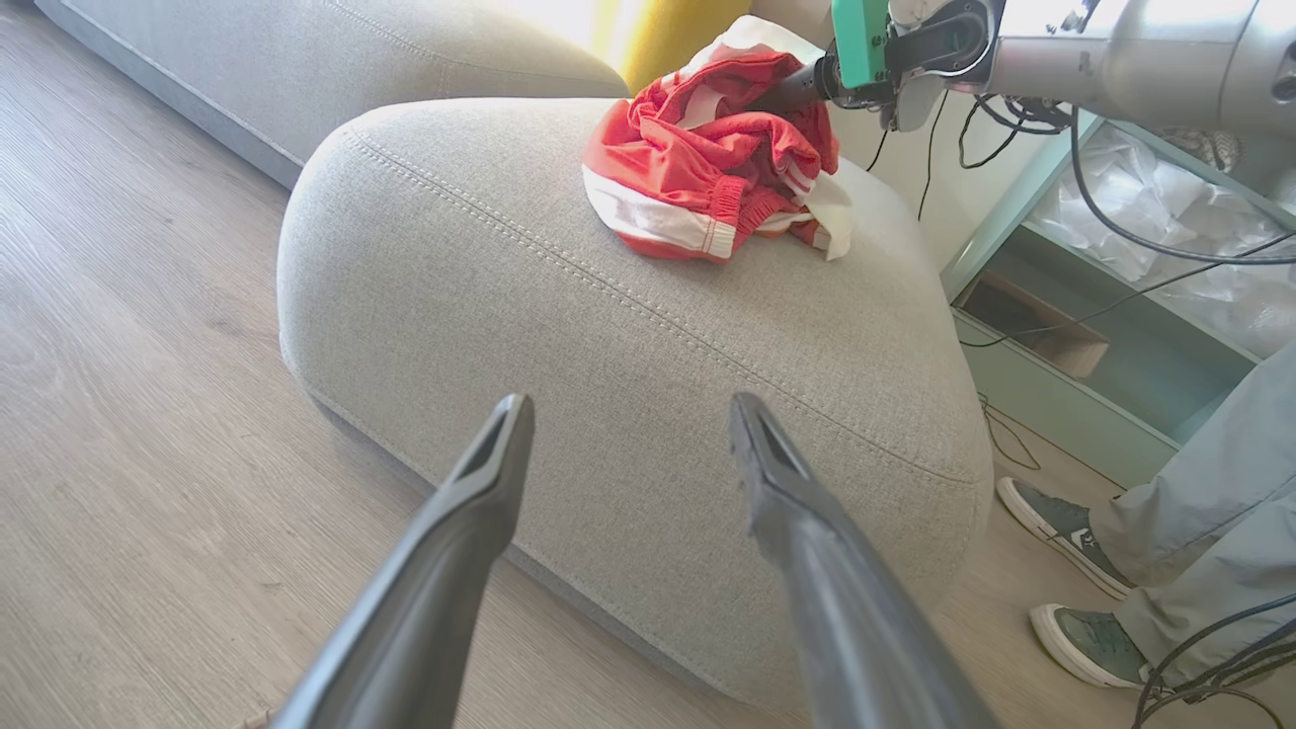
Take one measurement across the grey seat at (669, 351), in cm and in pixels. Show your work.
Actual size: about 49.2 cm
Endpoints: (349, 122), (965, 563)
Size in the image = sqrt((965 - 349)^2 + (563 - 122)^2) = 758 px
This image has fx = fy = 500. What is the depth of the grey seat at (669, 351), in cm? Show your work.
Distance = focal length * actual size / size in the image = 500 * 49.2 / 758 = 32.5 cm
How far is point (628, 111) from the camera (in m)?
0.330
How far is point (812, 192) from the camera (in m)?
0.367
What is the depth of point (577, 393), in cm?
30.6
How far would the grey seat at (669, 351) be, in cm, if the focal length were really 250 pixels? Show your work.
Distance = focal length * actual size / size in the image = 250 * 49.2 / 758 = 16.2 cm
